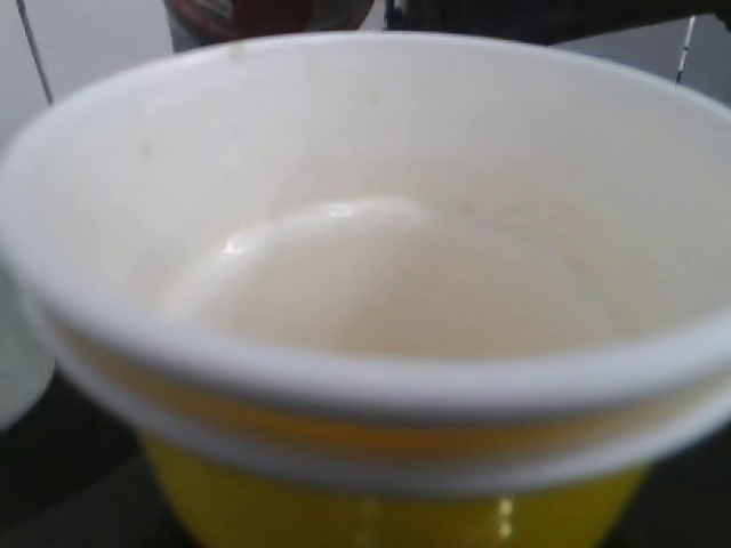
Relative to the camera, is point (55, 414) farther off than point (97, 49)? Return a boolean.
false

What's the depth of point (11, 363) in this frame? Tell me briefly.
Looks like 11.2 inches.

hey which is further back, point (67, 22) or point (10, 460)
Answer in a sentence.
Point (67, 22) is the more distant one.

Estimate the distance between the camera and point (29, 464). Tell me briefly.
10.0 inches from the camera.

What's the camera's distance to point (24, 83)? Answer in a sentence.
I'd say 15.1 inches.

How far do you reckon point (67, 22) is from point (97, 49)? Tell me briefly.
Roughly 1.0 inches in a straight line.

What is the distance between point (11, 363) and point (10, 460), measured point to point? Answer in a sentence.
That's roughly 2.1 inches.

